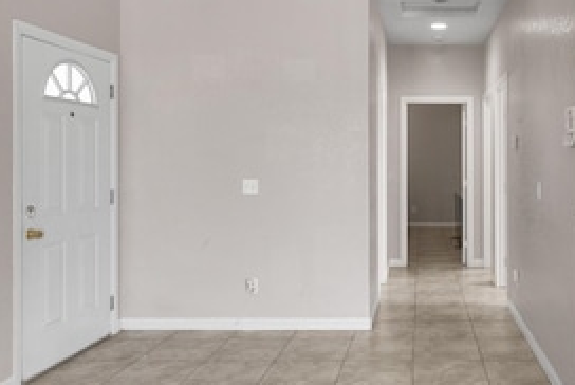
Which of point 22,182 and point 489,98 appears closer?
point 22,182

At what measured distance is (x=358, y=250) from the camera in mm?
4839

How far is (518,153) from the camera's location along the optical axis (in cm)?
458

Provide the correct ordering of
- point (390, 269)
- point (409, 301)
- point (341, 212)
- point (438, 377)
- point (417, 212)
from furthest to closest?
point (417, 212) > point (390, 269) > point (409, 301) > point (341, 212) > point (438, 377)

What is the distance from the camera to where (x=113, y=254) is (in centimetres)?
514

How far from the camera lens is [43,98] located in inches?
169

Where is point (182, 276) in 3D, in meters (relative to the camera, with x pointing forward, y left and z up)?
(5.15, 0.75, -0.64)

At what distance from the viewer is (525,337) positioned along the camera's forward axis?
14.4 feet

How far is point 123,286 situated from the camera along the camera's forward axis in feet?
17.2

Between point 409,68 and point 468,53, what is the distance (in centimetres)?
78

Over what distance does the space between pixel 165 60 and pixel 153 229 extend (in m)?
1.33

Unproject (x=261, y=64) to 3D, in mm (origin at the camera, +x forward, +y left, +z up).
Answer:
(4949, 170, 1012)

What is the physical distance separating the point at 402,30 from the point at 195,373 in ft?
13.9

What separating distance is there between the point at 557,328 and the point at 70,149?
338 centimetres

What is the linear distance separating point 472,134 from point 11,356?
17.7 ft

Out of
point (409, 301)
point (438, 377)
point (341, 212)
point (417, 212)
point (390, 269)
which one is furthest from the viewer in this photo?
point (417, 212)

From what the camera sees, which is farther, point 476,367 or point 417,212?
point 417,212

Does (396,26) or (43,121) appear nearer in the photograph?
(43,121)

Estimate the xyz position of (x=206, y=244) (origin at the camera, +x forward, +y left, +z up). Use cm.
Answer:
(510, 58, -39)

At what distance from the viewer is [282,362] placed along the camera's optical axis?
4222 mm

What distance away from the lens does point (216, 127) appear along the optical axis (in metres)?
5.06

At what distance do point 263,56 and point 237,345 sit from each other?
2192 millimetres

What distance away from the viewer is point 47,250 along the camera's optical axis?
4.38 metres
